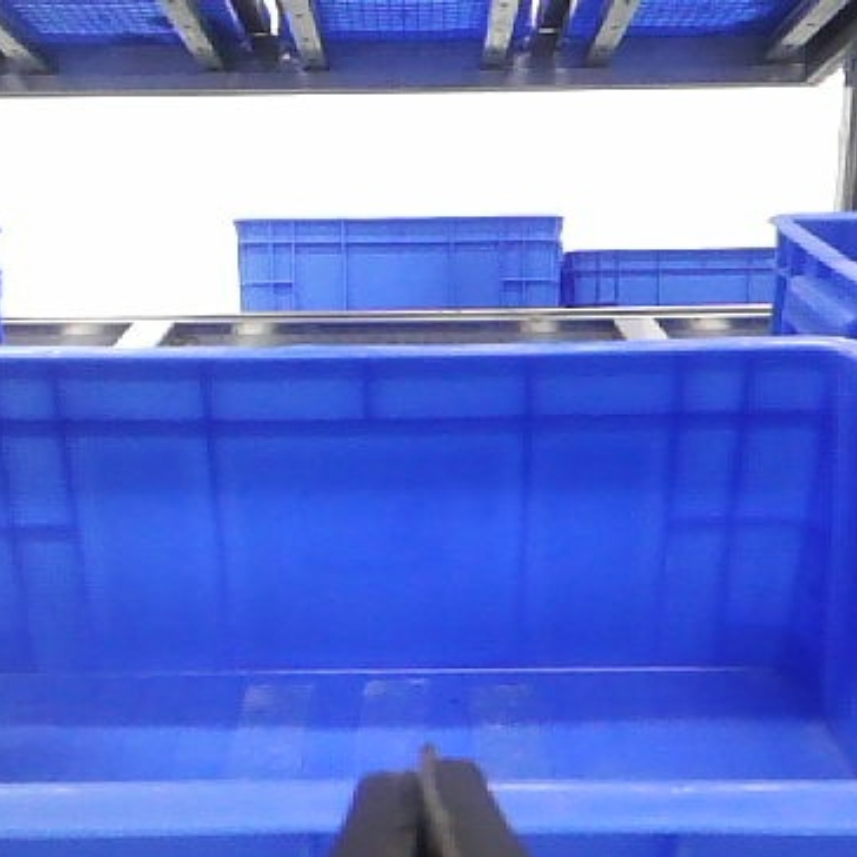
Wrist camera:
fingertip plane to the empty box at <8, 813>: 7.9 cm
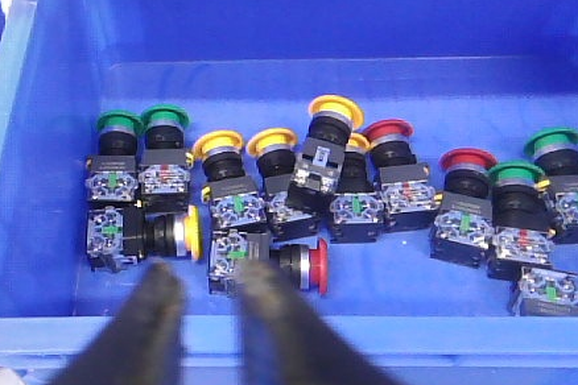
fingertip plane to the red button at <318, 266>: 26.1 cm
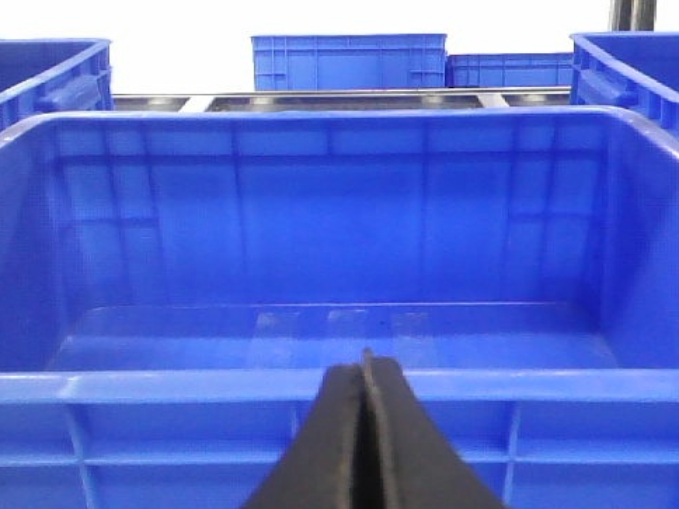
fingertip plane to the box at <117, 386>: 8.1 cm
